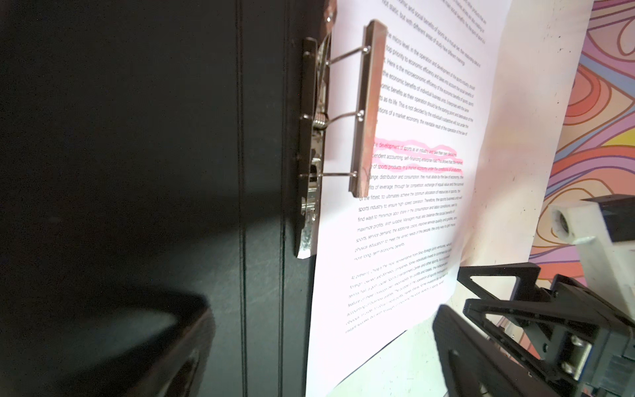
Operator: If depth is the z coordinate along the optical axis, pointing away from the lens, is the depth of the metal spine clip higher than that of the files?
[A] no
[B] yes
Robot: [A]
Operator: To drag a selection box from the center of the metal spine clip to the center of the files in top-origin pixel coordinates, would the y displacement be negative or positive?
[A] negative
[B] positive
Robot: [B]
